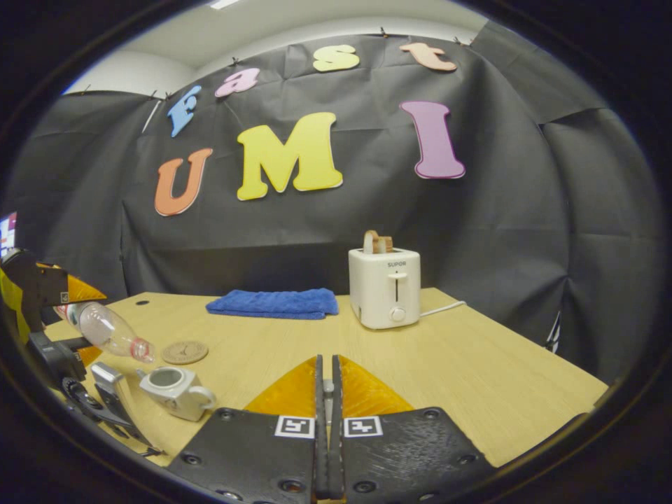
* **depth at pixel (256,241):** 74.1 cm.
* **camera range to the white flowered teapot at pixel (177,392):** 13.7 cm.
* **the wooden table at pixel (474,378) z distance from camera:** 22.4 cm.
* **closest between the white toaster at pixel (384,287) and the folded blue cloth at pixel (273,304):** The white toaster.
